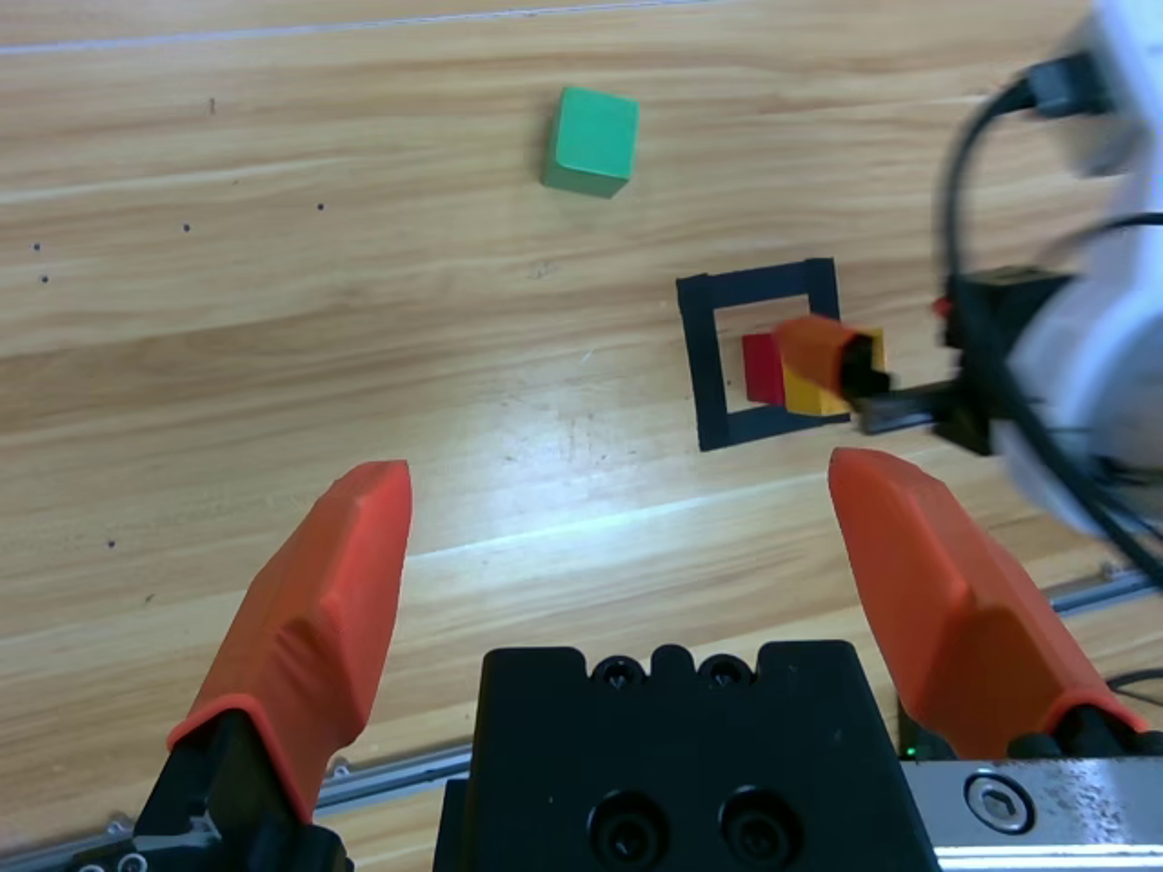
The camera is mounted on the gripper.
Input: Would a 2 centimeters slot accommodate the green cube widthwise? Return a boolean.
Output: False
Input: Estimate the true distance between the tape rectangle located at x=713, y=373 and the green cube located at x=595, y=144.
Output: That's roughly 14.7 centimeters.
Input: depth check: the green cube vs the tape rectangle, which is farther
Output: That would be the tape rectangle.
